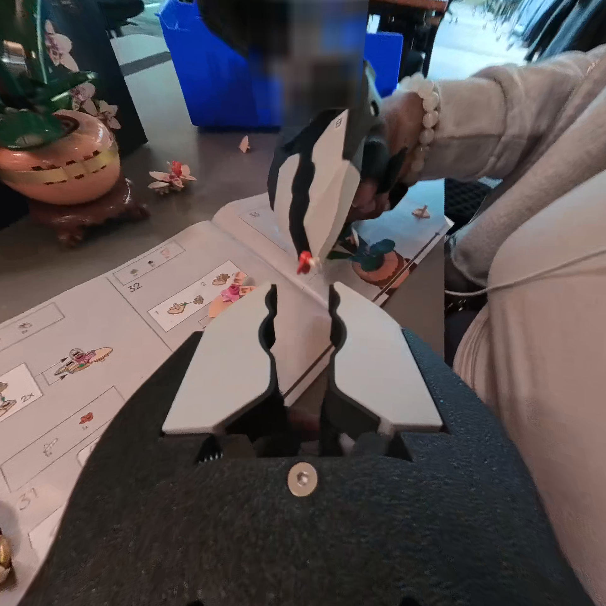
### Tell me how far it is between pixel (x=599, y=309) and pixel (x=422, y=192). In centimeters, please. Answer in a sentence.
From pixel (x=599, y=309) to pixel (x=422, y=192) it is 24.8 centimeters.

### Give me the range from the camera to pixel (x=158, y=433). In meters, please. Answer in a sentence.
From where the picture was taken, pixel (x=158, y=433) is about 0.062 meters away.

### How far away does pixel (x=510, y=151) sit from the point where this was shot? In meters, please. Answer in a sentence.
The distance from the camera to pixel (x=510, y=151) is 0.232 meters.

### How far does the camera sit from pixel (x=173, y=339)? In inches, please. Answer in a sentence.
The z-distance from the camera to pixel (x=173, y=339) is 6.9 inches.

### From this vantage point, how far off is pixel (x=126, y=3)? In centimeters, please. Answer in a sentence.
The distance between the lens and pixel (x=126, y=3) is 190.2 centimeters.

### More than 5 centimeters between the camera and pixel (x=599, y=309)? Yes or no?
yes

